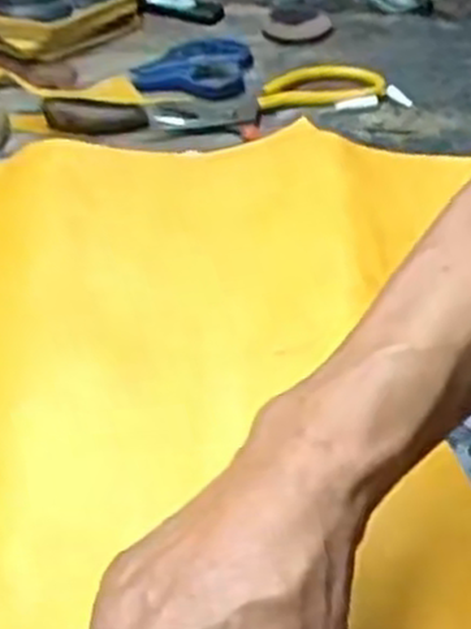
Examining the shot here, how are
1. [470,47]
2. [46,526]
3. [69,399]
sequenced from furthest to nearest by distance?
[470,47], [69,399], [46,526]

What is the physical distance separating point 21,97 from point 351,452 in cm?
52.4

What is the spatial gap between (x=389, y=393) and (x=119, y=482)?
0.20 metres

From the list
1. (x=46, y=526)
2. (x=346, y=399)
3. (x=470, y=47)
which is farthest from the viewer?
(x=470, y=47)

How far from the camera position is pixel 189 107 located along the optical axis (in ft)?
2.35

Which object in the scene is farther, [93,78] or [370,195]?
[93,78]

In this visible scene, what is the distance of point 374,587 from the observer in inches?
15.00

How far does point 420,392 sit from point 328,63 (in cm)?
48.9

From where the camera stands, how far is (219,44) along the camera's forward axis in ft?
2.46

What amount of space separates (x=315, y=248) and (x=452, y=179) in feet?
0.32

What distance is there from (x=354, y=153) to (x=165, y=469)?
245 millimetres

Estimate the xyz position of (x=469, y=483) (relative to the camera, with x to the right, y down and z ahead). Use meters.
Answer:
(0.108, 0.078, 0.424)

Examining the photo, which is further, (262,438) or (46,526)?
(46,526)

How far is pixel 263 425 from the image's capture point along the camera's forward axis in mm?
323

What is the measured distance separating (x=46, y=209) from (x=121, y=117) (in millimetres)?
165

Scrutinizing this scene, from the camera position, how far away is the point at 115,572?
319mm

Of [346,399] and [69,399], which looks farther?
[69,399]

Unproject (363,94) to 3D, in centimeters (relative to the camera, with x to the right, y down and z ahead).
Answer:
(9.5, -16.1, 70.8)

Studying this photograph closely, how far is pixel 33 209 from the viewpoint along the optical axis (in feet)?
1.83

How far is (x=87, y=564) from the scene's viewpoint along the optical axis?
0.42 m

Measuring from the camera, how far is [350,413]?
30.1 cm

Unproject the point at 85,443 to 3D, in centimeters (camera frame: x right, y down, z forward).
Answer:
(-7.5, 6.4, 46.9)

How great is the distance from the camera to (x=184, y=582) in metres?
0.28
